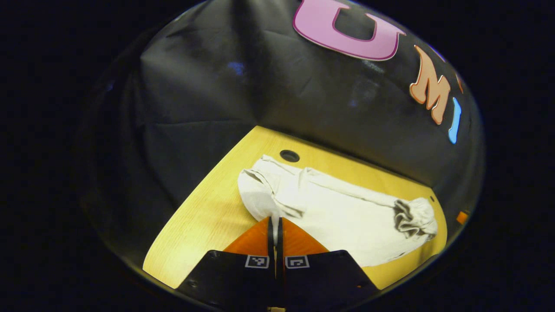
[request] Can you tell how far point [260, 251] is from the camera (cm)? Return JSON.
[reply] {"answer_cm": 7.8}
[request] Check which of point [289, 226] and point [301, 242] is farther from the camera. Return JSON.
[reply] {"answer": "point [289, 226]"}
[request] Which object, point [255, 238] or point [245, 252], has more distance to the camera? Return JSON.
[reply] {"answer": "point [255, 238]"}
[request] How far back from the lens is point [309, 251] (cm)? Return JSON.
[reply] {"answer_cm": 7.8}
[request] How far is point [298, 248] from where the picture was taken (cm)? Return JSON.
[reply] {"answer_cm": 8.2}
